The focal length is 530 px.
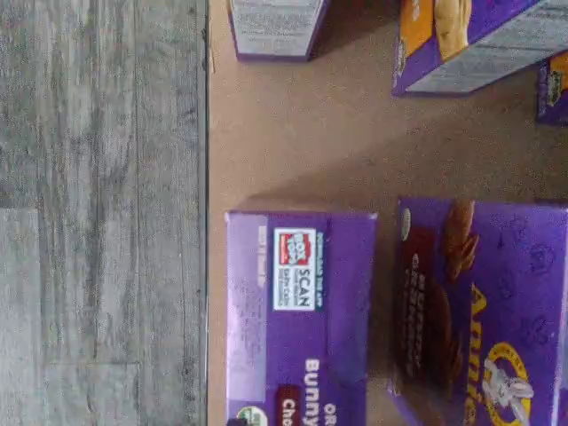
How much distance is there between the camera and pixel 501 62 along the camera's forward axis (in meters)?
0.262

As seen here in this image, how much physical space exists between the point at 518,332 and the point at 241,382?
0.333 feet

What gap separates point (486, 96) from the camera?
36.5 centimetres

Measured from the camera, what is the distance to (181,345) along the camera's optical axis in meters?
0.436

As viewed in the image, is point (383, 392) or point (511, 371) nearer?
point (511, 371)

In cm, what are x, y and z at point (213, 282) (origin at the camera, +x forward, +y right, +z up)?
(36.6, -5.4, -4.1)

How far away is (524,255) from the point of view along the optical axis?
19.1cm

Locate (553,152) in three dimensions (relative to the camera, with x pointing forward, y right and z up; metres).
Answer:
(0.371, 0.180, 0.049)

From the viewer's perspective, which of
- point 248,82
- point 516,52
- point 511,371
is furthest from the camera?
point 248,82

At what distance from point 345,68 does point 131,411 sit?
31.5cm

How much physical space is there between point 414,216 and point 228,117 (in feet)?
0.455

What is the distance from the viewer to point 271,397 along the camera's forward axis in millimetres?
162

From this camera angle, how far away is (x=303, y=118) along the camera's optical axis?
1.182 ft

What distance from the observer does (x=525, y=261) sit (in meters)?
0.191

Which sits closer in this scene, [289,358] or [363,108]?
[289,358]

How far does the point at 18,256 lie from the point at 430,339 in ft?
1.056

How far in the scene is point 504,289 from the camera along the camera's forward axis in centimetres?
20.4

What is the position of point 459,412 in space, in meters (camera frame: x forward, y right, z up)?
(0.241, 0.075, -0.085)

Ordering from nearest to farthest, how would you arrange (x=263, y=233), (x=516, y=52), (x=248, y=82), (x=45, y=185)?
(x=263, y=233) → (x=516, y=52) → (x=248, y=82) → (x=45, y=185)

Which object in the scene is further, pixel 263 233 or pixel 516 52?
pixel 516 52

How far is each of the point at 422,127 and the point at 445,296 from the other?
5.67 inches

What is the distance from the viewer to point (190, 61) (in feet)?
1.382

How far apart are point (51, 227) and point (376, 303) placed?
25.8cm
